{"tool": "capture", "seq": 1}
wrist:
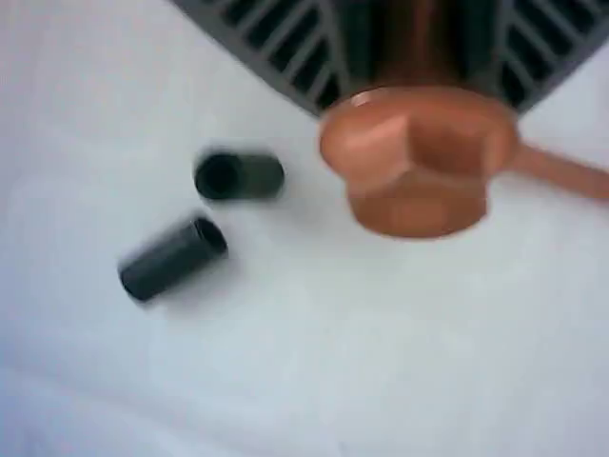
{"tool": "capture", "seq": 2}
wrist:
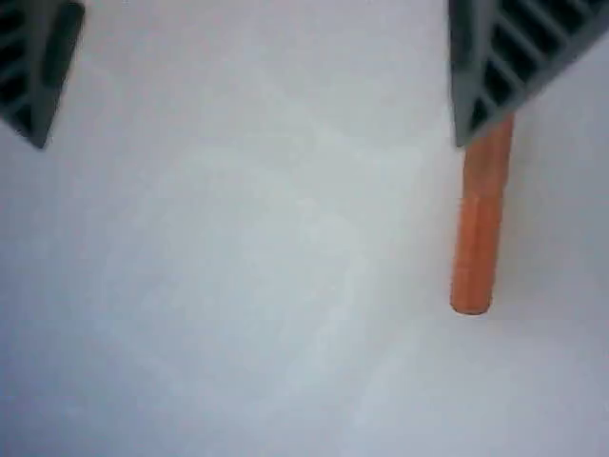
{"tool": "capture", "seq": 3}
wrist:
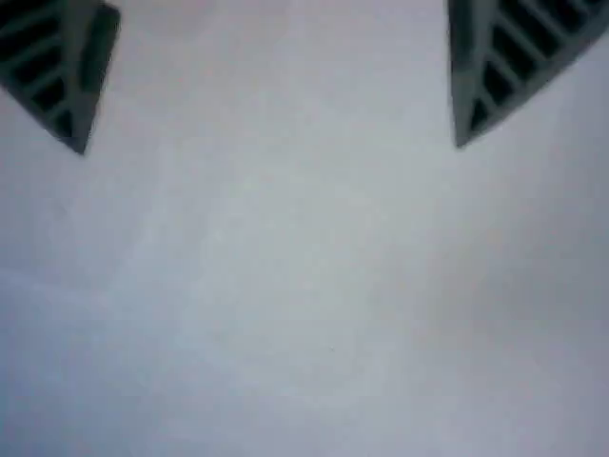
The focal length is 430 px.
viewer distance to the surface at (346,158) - 23 cm
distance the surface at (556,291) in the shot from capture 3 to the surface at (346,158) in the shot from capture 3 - 13 cm
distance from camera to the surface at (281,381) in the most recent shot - 23 cm
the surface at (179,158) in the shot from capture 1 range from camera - 28 cm
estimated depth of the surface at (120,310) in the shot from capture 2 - 18 cm
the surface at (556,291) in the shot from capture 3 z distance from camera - 23 cm
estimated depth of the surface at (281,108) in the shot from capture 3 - 23 cm
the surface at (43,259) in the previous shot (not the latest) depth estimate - 18 cm
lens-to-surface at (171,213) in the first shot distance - 28 cm
